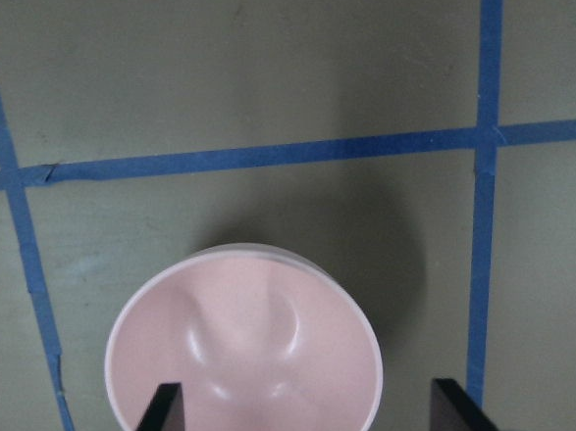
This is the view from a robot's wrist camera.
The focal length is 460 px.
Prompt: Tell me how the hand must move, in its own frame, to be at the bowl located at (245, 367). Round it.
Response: 0.03 m to the left, 0.03 m down, 0.09 m forward

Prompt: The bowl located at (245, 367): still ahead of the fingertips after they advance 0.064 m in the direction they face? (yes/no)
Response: yes

